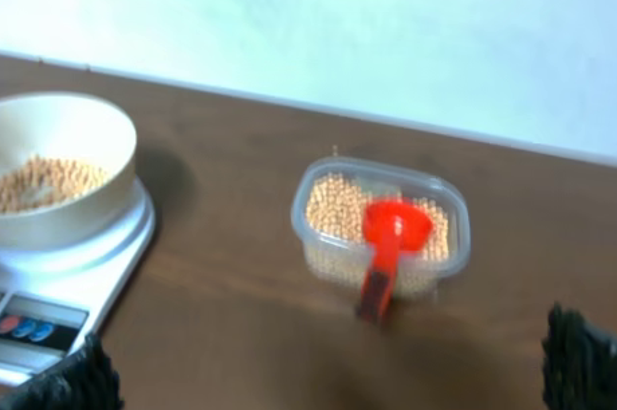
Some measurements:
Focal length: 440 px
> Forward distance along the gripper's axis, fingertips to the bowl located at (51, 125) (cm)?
Roughly 34.8 centimetres ahead of the tips.
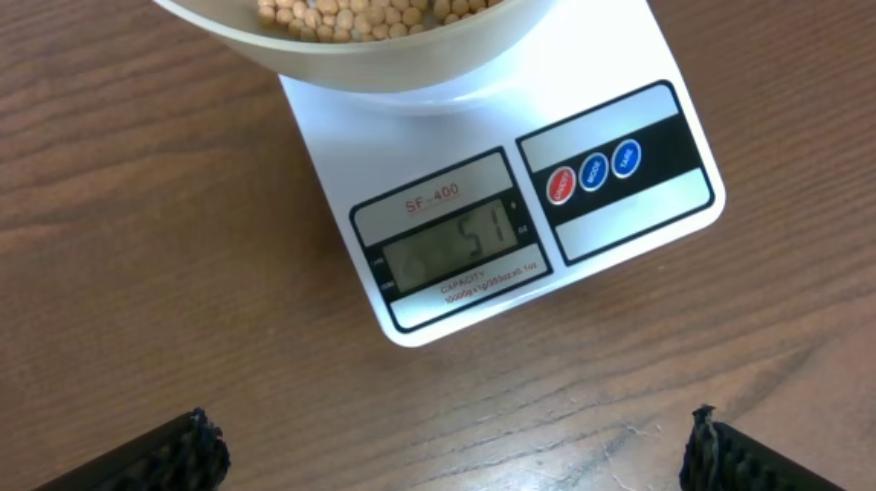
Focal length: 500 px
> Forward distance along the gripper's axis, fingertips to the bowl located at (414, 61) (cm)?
Roughly 7.3 centimetres ahead of the tips.
